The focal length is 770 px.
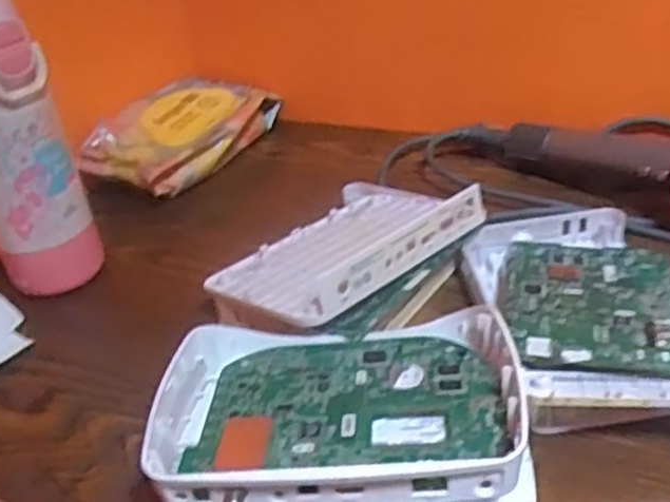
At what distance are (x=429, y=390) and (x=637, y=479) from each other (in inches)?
4.28

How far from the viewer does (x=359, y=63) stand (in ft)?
2.802

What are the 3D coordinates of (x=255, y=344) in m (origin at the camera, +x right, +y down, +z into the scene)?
(-0.046, 0.054, 0.447)

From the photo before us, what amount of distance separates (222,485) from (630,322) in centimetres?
23.6

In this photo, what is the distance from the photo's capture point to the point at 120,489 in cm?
41.1

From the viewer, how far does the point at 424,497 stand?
13.36 inches

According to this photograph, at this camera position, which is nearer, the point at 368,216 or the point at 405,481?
the point at 405,481

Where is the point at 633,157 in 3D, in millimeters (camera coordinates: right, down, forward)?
(231, -72, 592)

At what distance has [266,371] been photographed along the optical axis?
0.426 m

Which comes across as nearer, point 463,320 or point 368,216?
point 463,320

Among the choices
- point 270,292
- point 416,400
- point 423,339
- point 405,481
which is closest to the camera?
point 405,481

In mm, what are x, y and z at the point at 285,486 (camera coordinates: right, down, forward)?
(-22, 105, 342)

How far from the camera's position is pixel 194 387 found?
0.416 metres

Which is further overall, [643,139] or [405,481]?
[643,139]

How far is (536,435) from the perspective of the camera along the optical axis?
1.319 ft

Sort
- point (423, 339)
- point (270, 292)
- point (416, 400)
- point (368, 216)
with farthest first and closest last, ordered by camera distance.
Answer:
point (368, 216)
point (270, 292)
point (423, 339)
point (416, 400)

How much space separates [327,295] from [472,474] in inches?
5.51

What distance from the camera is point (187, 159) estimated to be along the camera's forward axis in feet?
2.101

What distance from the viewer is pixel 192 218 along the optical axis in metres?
0.661

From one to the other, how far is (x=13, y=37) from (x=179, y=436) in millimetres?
259

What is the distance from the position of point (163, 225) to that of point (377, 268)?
25.4cm

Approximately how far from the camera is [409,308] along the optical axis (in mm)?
503

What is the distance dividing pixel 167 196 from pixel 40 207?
0.486 feet
